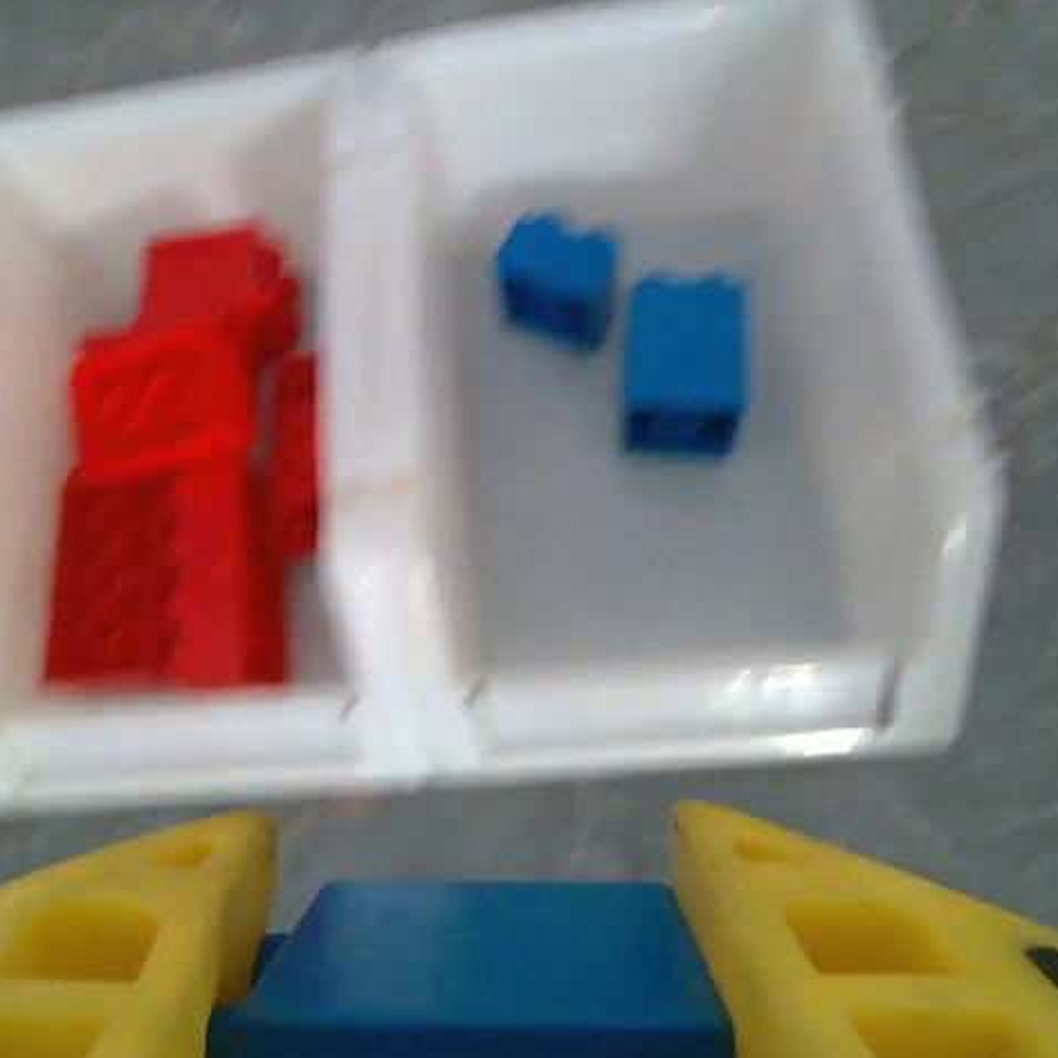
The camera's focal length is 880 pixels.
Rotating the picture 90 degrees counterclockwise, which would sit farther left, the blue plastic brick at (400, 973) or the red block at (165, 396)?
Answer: the red block
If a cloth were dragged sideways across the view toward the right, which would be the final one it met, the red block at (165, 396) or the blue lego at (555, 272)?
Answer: the blue lego
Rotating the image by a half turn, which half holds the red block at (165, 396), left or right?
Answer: right
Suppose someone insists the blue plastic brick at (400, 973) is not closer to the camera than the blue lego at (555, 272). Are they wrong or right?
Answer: wrong
